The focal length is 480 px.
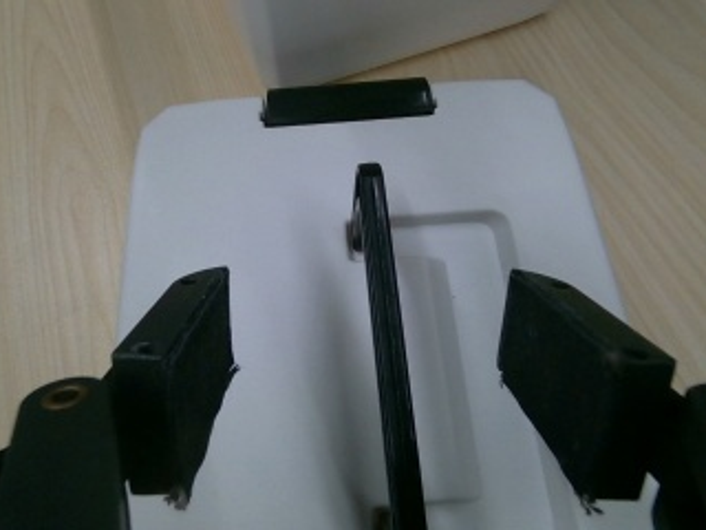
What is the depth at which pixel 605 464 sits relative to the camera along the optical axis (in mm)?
76

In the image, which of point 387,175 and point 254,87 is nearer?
point 387,175

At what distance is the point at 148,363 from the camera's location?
0.222 feet

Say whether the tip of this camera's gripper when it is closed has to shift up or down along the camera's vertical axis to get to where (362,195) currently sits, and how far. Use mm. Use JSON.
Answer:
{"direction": "up", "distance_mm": 26}

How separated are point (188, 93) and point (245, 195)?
8.5 centimetres

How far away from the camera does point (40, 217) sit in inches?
8.00

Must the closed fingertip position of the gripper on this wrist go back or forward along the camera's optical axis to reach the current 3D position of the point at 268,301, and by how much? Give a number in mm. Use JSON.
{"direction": "forward", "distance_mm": 53}

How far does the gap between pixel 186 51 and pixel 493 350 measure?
0.665ft

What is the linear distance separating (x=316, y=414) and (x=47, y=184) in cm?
16.3

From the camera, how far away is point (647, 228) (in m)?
0.212

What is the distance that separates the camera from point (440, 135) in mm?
190

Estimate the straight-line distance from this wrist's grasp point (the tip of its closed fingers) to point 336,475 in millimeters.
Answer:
68

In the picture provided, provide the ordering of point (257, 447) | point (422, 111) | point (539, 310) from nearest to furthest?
point (539, 310), point (257, 447), point (422, 111)

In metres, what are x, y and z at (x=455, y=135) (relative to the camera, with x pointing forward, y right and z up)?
(0.190, 0.040, 0.050)

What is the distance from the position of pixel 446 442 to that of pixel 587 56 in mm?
203

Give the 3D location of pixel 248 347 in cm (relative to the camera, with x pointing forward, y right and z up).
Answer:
(16.0, -3.6, -2.8)

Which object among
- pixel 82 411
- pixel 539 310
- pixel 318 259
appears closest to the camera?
pixel 82 411

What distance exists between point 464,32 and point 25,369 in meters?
0.243

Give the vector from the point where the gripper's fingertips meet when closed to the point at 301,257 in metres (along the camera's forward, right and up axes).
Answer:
(0.059, -0.020, 0.009)

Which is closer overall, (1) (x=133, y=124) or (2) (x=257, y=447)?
(2) (x=257, y=447)

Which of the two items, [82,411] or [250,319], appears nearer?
[82,411]

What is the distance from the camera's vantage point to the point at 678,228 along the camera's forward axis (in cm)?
21.3

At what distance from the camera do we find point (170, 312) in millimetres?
81

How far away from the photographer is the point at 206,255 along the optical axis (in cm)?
17.0

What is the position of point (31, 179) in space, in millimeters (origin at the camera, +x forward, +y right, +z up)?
(210, -148, 39)

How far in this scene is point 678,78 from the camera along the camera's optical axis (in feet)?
0.791

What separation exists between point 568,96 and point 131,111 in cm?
21.0
